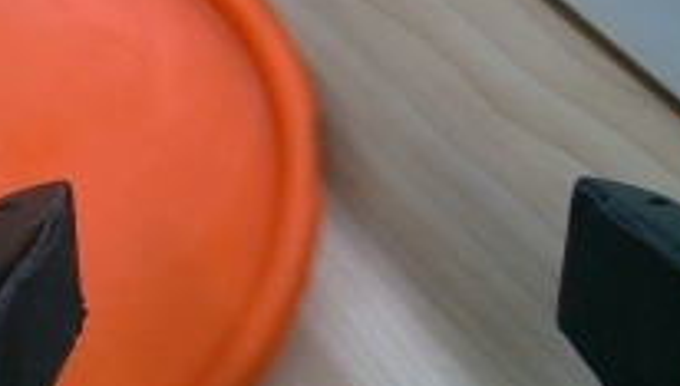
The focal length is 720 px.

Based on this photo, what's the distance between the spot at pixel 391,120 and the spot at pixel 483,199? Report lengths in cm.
2.9 centimeters
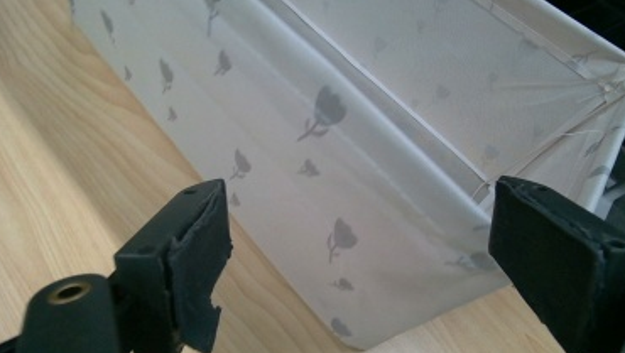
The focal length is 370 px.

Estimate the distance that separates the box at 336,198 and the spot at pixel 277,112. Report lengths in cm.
5.8 centimeters
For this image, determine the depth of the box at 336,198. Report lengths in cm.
20.2 centimeters
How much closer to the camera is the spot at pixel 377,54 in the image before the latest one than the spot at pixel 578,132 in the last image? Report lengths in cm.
13.8 centimeters
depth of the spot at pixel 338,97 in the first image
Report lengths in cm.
17.7 centimeters
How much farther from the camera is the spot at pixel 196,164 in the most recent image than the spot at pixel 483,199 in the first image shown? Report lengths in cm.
16.3 centimeters
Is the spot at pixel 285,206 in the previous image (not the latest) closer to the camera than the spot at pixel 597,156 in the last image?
Yep
